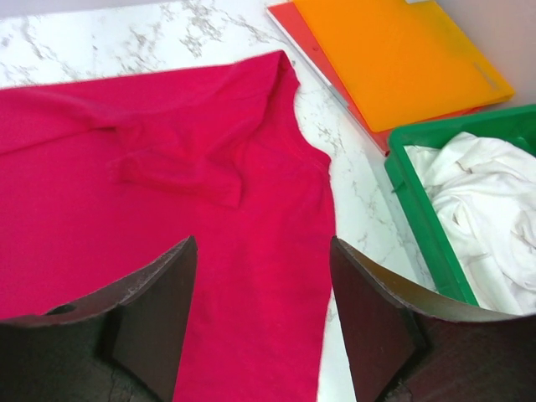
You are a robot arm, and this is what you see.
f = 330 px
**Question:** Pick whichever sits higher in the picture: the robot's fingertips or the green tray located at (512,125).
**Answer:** The green tray located at (512,125) is higher in the picture.

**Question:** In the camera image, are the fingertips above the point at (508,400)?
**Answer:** Yes.

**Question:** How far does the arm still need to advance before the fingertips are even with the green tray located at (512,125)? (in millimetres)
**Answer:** Along where the gripper points, the separation between its tips and the green tray located at (512,125) is 269 millimetres.

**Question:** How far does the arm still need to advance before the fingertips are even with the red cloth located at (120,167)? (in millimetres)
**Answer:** Along where the gripper points, the separation between its tips and the red cloth located at (120,167) is 199 millimetres.

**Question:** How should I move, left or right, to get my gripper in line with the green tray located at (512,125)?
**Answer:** Relative to my fingers, the green tray located at (512,125) is on my right.

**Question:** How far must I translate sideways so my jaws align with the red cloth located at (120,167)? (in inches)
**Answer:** The left/right displacement of the red cloth located at (120,167) relative to the tool tip is 7 inches to the left.

